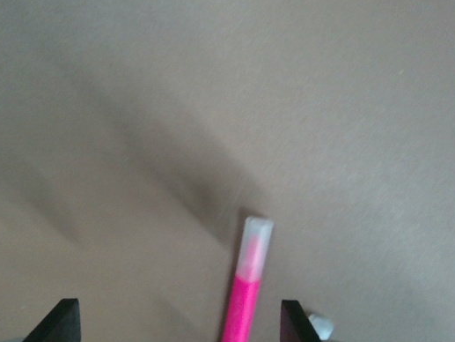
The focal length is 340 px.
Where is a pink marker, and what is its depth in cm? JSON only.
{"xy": [257, 232], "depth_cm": 19.4}
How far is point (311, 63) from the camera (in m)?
0.173
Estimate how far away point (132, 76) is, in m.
0.183
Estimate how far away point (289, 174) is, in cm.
19.0
